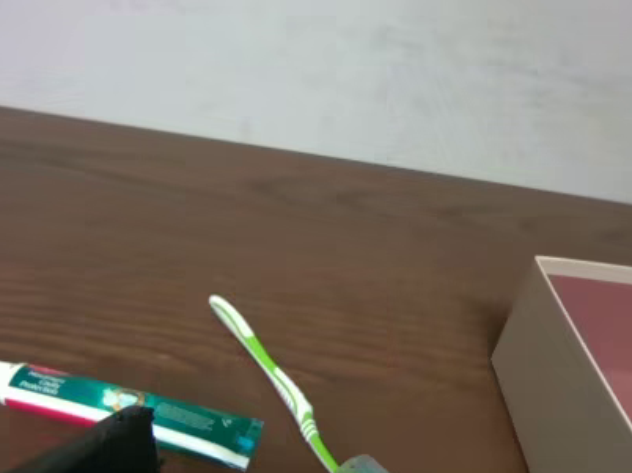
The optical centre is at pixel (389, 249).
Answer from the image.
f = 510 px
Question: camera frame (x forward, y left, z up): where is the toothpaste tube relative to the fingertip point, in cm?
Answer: (15.6, 16.8, -3.7)

